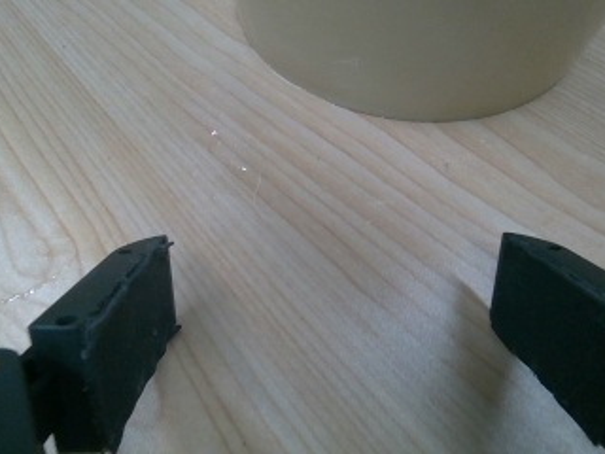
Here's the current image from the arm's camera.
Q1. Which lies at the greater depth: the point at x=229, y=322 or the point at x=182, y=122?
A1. the point at x=182, y=122

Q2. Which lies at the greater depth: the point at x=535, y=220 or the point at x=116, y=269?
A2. the point at x=535, y=220

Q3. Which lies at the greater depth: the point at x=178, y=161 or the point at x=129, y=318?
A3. the point at x=178, y=161

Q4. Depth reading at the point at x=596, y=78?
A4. 14.4 cm

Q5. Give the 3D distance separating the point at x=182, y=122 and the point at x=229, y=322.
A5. 6.9 cm

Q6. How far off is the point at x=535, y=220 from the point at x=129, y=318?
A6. 10.8 cm

